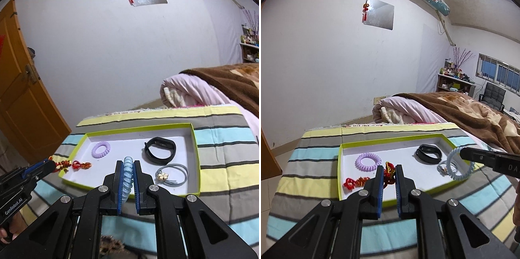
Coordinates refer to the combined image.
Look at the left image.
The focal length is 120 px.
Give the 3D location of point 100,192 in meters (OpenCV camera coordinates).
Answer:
(-0.018, 0.039, 0.067)

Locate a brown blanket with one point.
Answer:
(247,83)

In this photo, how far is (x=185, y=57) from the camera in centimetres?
110.9

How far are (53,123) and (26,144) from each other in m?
0.643

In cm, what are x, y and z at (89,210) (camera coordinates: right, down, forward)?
(-2.1, 4.2, 5.1)

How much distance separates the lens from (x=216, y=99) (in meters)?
0.358

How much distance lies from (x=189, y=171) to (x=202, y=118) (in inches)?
6.31

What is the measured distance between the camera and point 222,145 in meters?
0.195

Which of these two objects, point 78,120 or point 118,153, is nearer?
point 118,153

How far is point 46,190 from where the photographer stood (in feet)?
0.802

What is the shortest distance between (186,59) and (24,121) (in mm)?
1894

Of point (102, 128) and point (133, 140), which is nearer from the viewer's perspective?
point (133, 140)

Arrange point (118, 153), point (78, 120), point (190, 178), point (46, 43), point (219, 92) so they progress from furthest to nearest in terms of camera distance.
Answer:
point (78, 120), point (46, 43), point (219, 92), point (118, 153), point (190, 178)

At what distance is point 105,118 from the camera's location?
438mm

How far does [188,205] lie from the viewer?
0.171 ft

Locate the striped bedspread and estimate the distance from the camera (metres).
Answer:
[227,173], 0.149 metres

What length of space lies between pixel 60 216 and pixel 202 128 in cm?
29.7

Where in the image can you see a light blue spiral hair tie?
(128, 175)

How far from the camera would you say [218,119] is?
248mm

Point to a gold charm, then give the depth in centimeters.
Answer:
[162,176], 18.8 centimeters

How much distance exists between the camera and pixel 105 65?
3.541ft

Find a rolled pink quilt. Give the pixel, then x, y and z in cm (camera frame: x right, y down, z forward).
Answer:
[183,93], at (25.5, -17.0, 52.1)

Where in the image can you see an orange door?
(14,95)
